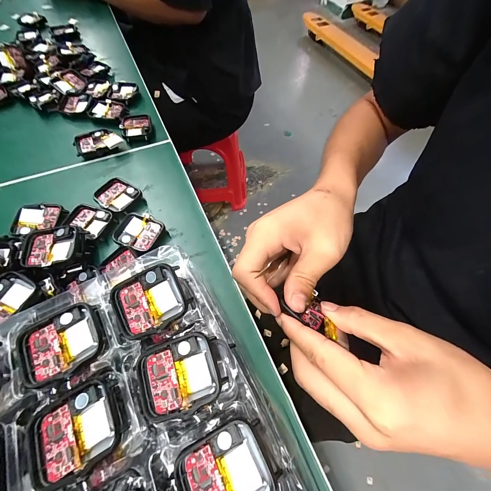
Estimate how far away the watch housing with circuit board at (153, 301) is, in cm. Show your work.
Opposite edges: (117, 315), (182, 290)
True size ≈ 4.4 cm
Apparent size = √((182 - 117)² + (315 - 290)²) = 70 px
Focal length ≈ 230 px
Distance from the camera = focal length × true size / apparent size = 230 × 4.4 / 70 = 14.5 cm
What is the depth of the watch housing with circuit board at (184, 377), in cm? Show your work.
Opposite edges: (142, 386), (216, 361)
True size ≈ 4.4 cm
Apparent size = √((216 - 142)² + (386 - 361)²) = 78 px
Distance from the camera = focal length × true size / apparent size = 230 × 4.4 / 78 = 13.0 cm
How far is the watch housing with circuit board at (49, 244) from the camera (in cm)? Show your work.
Opposite edges: (21, 253), (85, 241)
True size ≈ 5.7 cm
Apparent size = √((85 - 21)² + (253 - 241)²) = 65 px
Distance from the camera = focal length × true size / apparent size = 230 × 5.7 / 65 = 20.2 cm
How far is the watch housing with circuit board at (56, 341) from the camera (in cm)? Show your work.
Opposite edges: (23, 363), (99, 326)
True size ≈ 5.1 cm
Apparent size = √((99 - 23)² + (363 - 326)²) = 85 px
Distance from the camera = focal length × true size / apparent size = 230 × 5.1 / 85 = 13.8 cm
